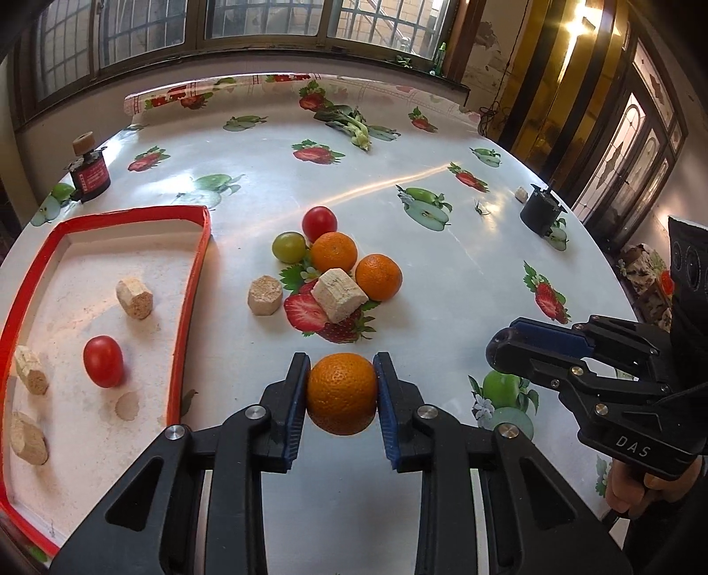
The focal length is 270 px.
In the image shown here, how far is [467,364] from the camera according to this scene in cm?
19.4

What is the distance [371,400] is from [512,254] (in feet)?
0.984

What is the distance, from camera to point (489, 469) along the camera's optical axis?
6.1 cm

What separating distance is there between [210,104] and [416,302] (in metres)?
0.569

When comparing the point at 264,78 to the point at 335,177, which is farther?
the point at 264,78

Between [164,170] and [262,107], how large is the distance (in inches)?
11.54

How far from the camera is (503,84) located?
0.965 metres

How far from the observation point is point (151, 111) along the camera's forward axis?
38.3 cm

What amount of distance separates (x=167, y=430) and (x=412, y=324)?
183 millimetres

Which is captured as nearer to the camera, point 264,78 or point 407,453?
point 407,453

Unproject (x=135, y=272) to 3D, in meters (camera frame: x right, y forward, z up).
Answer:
(-0.179, 0.189, 0.015)

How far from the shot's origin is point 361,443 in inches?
5.84

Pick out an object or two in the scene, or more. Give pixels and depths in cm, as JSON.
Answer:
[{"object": "table", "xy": [443, 274], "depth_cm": 25.0}, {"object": "red tomato", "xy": [319, 223], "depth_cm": 22.8}, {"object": "red-rimmed tray", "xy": [194, 283], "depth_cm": 17.7}]

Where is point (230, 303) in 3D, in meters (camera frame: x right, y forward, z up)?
(-0.082, 0.193, -0.010)

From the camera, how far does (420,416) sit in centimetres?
7.8

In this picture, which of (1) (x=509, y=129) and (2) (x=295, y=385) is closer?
(2) (x=295, y=385)

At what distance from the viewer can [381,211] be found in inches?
11.58

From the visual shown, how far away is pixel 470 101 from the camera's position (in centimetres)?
109.1
